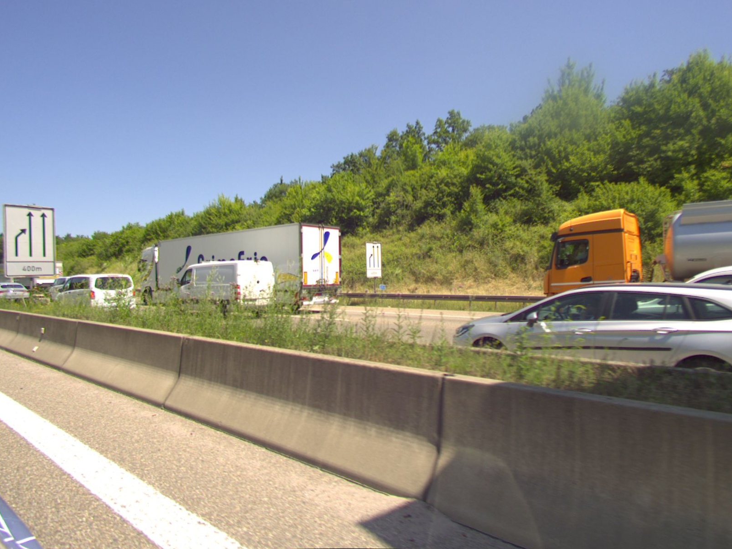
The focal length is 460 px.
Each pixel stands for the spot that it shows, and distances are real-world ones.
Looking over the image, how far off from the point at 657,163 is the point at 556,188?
6007 mm

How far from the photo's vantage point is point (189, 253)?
1030 inches

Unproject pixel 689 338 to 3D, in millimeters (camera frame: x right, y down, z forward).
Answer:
(3813, 732, 5518)

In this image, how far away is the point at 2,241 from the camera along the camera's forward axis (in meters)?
12.5

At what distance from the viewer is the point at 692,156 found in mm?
27875

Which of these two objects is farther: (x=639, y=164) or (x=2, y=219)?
(x=639, y=164)

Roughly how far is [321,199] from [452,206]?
13069 millimetres

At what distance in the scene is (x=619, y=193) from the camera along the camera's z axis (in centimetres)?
2676

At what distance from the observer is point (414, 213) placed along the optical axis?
3771 cm

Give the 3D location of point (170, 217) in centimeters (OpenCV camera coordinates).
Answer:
(-2892, -811, 6674)

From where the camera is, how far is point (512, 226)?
3034cm

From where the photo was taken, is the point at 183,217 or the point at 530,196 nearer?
the point at 530,196

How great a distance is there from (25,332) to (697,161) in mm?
33432

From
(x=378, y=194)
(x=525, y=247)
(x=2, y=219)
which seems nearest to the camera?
(x=2, y=219)

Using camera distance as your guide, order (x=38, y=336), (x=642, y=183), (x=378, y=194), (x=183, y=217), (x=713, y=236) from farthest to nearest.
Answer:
(x=183, y=217)
(x=378, y=194)
(x=642, y=183)
(x=713, y=236)
(x=38, y=336)

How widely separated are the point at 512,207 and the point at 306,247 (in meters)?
18.6

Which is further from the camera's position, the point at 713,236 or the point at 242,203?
the point at 242,203

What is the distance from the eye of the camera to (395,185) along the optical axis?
41597 millimetres

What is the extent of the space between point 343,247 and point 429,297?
5.47 metres

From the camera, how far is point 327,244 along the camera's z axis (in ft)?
67.4

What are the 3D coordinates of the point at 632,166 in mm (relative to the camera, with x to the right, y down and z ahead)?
(17375, -6856, 30404)

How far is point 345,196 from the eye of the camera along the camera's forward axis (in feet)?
137

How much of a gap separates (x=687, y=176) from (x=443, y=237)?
14.7m
